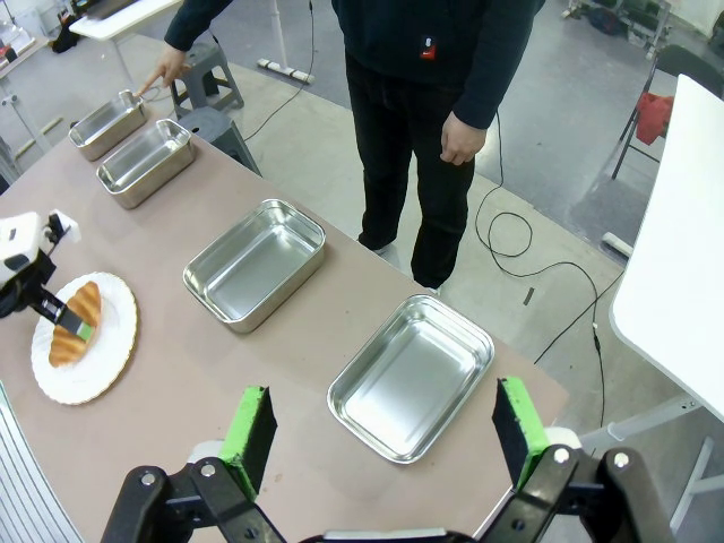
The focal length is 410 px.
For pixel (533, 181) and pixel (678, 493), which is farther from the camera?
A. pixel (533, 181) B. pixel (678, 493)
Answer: A. pixel (533, 181)
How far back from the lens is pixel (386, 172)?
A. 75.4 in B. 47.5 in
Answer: B. 47.5 in
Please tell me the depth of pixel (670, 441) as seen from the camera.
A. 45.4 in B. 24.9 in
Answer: A. 45.4 in
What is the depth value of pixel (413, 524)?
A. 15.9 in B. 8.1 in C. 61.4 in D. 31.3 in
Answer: A. 15.9 in
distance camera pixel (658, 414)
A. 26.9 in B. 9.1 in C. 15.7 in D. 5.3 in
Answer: A. 26.9 in
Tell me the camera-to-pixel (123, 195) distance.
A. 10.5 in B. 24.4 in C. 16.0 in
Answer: B. 24.4 in
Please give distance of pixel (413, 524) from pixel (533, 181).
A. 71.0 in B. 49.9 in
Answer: A. 71.0 in
